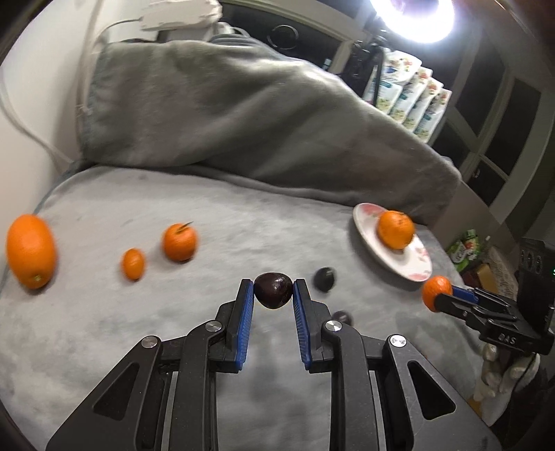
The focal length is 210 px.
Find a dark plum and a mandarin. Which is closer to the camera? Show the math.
Dark plum: pixel (273, 289), depth: about 11.5 cm
Mandarin: pixel (433, 290), depth: about 16.9 cm
Comparison: 11.5 < 16.9
Answer: dark plum
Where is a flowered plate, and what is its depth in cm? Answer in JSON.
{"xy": [412, 265], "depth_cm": 31.7}
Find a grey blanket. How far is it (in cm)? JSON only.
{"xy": [103, 329], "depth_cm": 11.8}
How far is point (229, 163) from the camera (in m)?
0.316
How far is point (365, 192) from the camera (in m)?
0.404
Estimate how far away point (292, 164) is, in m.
0.329
